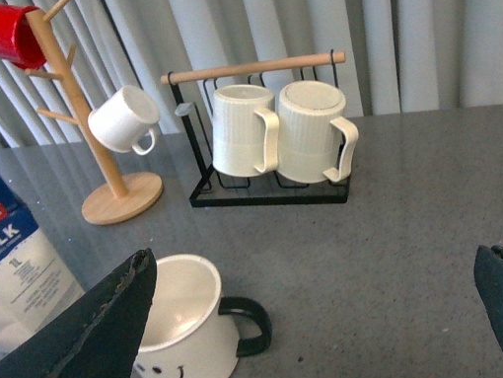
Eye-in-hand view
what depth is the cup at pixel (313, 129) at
I'd estimate 42.3 cm.
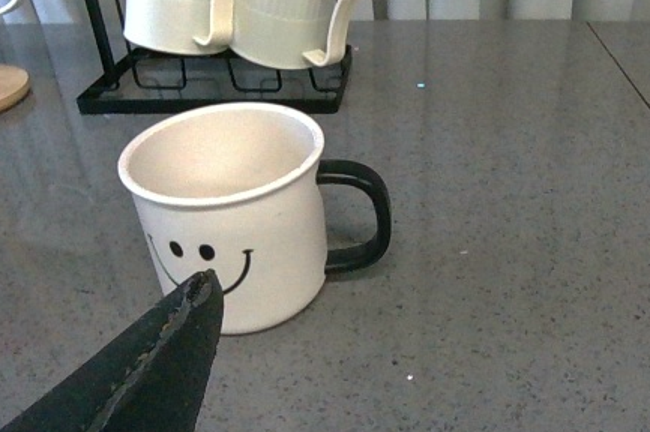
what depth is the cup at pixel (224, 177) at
I'd estimate 33.5 cm.
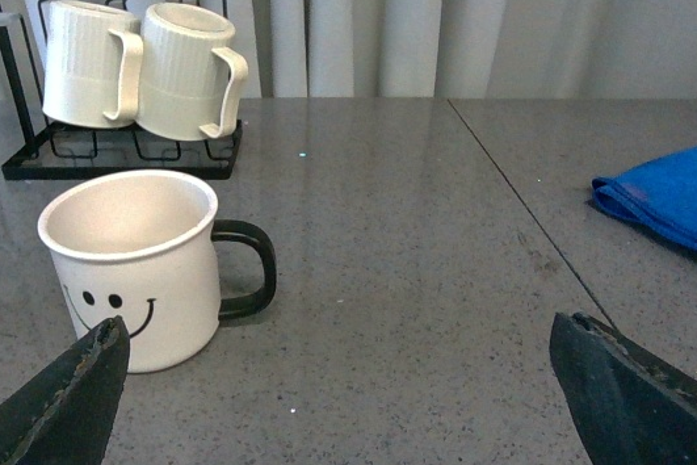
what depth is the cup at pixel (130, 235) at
I'd estimate 33.5 cm.
